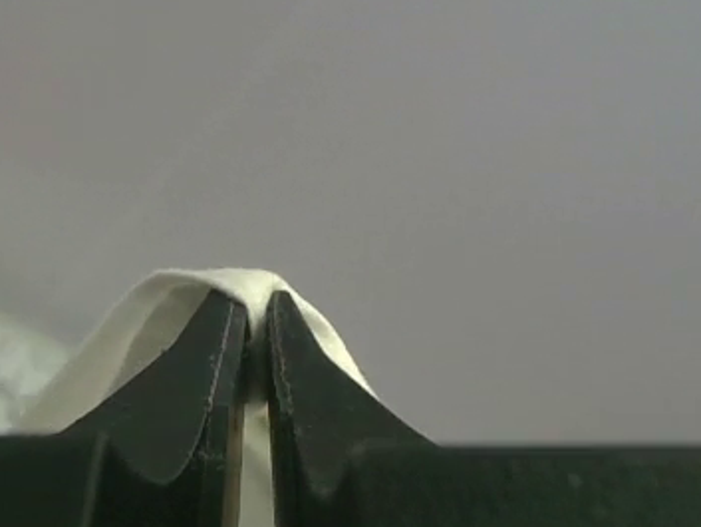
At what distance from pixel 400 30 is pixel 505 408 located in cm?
40.3

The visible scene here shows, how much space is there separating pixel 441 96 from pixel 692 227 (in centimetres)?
23.9

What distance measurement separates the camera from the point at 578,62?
56.2cm

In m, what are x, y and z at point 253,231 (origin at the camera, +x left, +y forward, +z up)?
(0.082, 0.645, 0.027)

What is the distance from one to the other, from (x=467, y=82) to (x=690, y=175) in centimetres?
19.3

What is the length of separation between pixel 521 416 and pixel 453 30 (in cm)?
40.9

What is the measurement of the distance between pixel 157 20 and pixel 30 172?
0.569 feet

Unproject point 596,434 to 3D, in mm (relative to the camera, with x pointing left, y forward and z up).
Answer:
(-240, 813, -167)

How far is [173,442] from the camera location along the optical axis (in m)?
0.077

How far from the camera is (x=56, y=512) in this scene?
0.035m

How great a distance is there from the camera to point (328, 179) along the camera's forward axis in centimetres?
61.6

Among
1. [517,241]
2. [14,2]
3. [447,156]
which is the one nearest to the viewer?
[14,2]

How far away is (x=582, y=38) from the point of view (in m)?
0.551

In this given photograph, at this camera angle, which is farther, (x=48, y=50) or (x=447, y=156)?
(x=447, y=156)

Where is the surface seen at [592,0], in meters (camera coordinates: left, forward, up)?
(-0.162, 0.533, 0.177)

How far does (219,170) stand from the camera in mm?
607

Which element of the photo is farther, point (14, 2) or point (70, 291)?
point (70, 291)

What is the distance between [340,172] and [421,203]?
2.82 inches

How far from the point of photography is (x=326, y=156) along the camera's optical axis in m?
0.603

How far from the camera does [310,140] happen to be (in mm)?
593

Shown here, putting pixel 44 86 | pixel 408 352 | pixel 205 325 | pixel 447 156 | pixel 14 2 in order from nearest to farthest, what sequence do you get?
pixel 205 325, pixel 14 2, pixel 44 86, pixel 447 156, pixel 408 352

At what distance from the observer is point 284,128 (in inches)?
23.06

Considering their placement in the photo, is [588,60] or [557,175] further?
[557,175]
